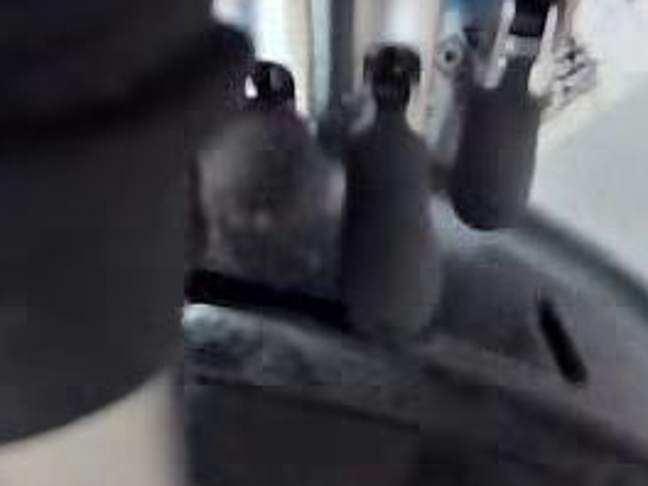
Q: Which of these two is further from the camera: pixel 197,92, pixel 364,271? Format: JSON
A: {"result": "pixel 364,271"}
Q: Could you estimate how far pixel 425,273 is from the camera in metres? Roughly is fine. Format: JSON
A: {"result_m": 0.11}
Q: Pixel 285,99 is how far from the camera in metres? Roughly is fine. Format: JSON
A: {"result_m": 0.13}
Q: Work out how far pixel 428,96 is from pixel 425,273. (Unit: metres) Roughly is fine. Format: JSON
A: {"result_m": 0.03}
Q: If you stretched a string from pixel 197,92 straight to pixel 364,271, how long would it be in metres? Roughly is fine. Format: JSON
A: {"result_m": 0.06}
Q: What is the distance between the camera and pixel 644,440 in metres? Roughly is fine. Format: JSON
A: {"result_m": 0.14}
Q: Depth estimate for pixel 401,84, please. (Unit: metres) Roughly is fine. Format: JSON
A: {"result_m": 0.12}
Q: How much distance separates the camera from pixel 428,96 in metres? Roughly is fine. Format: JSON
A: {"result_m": 0.13}
